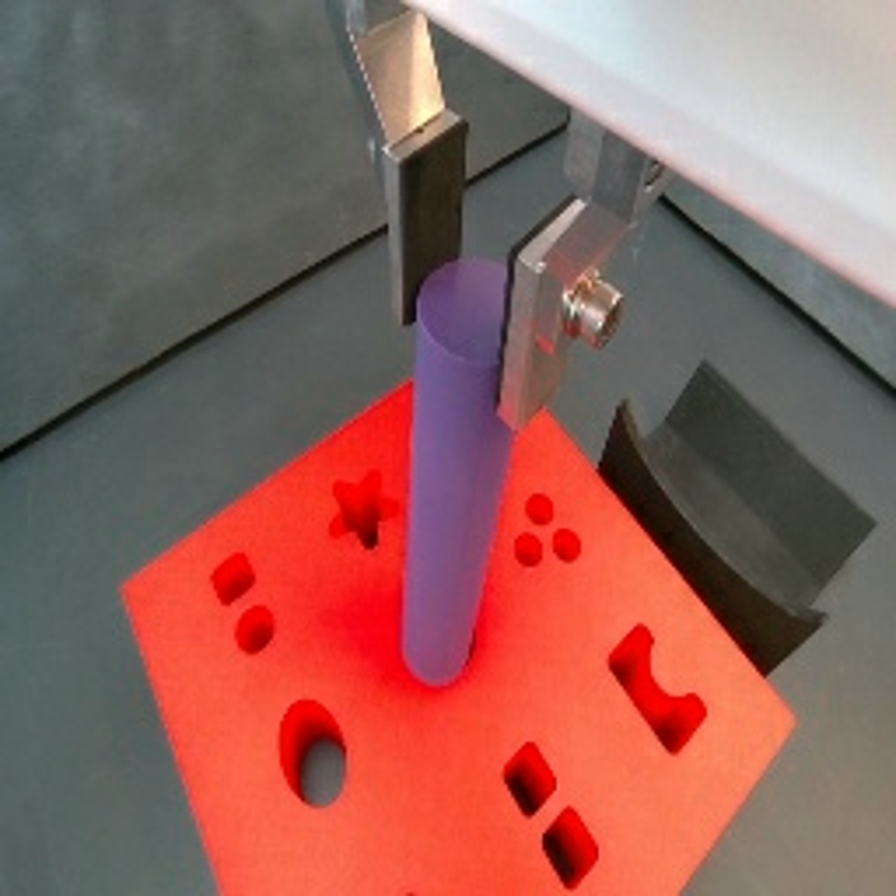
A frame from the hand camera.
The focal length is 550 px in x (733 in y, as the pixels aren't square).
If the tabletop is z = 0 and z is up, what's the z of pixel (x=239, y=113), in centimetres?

7.9

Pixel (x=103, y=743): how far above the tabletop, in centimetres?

0.0

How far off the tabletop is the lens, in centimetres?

29.6

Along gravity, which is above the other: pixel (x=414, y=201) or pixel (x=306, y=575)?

pixel (x=414, y=201)

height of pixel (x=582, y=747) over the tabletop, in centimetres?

4.8

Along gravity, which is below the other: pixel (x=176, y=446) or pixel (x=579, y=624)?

pixel (x=176, y=446)

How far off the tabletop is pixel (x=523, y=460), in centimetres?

4.8

